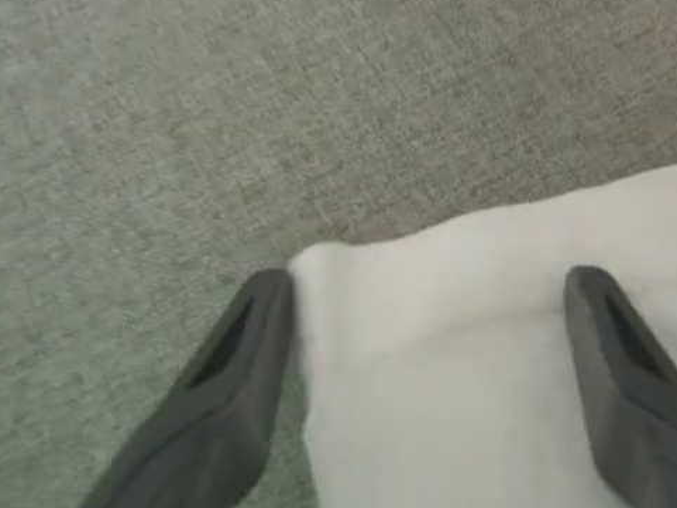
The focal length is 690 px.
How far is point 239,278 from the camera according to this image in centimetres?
12.2

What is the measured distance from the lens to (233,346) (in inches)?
3.69

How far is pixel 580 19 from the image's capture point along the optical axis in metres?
0.12

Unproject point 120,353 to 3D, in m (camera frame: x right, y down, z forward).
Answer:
(-0.035, 0.016, 0.122)

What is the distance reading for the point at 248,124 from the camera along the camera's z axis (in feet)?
0.43

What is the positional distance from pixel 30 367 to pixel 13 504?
0.068 feet

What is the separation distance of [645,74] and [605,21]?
0.043ft

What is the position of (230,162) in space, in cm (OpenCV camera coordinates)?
(-1.9, -1.6, 12.8)

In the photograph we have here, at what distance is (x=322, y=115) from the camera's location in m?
0.13

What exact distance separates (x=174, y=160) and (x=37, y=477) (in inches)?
2.16

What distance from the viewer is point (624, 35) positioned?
0.12 m

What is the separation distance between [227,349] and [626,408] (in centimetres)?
4.9

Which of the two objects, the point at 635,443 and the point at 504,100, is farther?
the point at 504,100

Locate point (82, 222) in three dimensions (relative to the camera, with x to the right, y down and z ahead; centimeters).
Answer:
(-4.4, -0.6, 13.0)

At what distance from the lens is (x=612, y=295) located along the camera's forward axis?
94mm

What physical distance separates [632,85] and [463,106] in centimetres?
3.1

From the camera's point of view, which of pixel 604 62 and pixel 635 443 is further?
pixel 604 62

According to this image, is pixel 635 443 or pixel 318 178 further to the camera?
pixel 318 178

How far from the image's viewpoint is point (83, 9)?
143 mm

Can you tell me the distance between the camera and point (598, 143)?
0.386 ft

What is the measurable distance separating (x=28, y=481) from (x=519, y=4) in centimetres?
11.6
